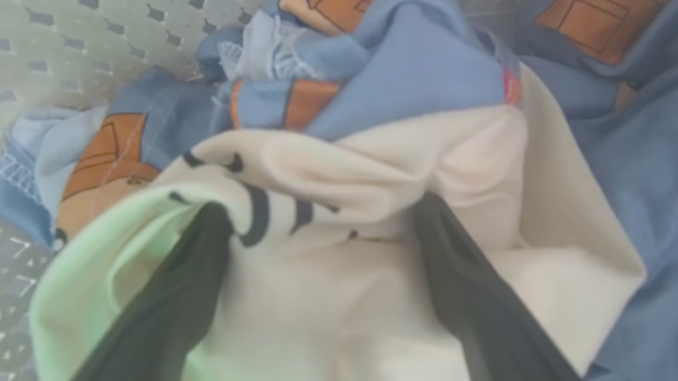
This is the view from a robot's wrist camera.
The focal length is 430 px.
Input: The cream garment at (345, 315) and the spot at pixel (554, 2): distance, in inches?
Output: about 5.2 inches
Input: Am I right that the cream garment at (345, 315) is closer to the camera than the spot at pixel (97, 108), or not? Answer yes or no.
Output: yes
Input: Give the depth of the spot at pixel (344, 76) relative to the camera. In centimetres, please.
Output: about 10.8 centimetres
